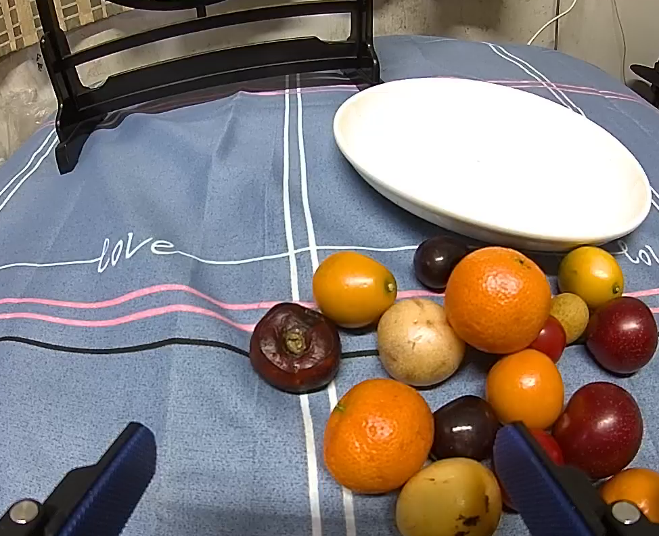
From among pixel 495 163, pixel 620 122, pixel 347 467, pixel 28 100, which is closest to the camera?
pixel 347 467

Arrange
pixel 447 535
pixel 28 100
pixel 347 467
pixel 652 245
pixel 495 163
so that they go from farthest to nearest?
pixel 28 100, pixel 495 163, pixel 652 245, pixel 347 467, pixel 447 535

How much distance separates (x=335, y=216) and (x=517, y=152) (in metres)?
0.179

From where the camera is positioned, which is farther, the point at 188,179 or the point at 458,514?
the point at 188,179

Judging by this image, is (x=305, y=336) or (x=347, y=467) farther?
(x=305, y=336)

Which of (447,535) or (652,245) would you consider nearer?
(447,535)

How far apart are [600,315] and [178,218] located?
10.45 inches

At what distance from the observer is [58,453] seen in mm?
154

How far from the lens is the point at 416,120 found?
0.352 metres

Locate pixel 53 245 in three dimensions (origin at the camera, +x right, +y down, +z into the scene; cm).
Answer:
(-20.8, -2.2, 26.5)

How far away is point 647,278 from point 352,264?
20.2cm

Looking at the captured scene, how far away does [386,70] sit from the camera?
0.462 meters

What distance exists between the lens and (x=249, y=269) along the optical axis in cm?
23.9

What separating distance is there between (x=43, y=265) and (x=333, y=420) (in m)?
0.242

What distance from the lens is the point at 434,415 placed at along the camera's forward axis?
0.502 feet

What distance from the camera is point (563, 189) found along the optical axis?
11.17 inches

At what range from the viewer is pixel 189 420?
0.169 meters

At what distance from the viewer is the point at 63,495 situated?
6.4 centimetres

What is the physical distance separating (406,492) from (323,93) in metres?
0.414

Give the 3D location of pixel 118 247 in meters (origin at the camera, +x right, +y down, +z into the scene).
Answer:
(-0.139, -0.016, 0.251)

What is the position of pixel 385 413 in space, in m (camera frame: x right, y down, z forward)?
(0.020, 0.049, 0.135)

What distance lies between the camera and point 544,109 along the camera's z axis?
1.143 feet

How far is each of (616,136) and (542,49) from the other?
0.995ft
